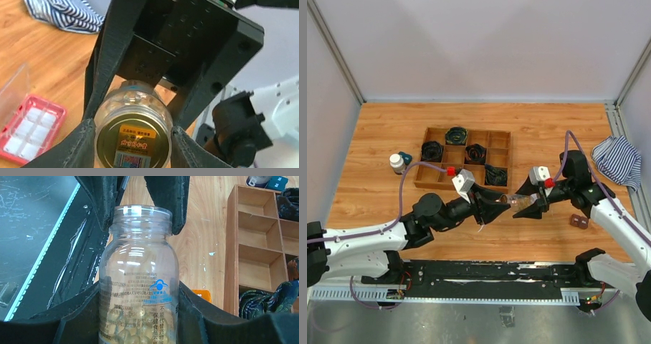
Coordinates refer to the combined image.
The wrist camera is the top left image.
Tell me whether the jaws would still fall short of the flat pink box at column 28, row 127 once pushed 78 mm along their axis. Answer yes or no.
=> yes
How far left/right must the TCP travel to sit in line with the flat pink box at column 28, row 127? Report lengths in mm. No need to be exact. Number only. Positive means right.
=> -158
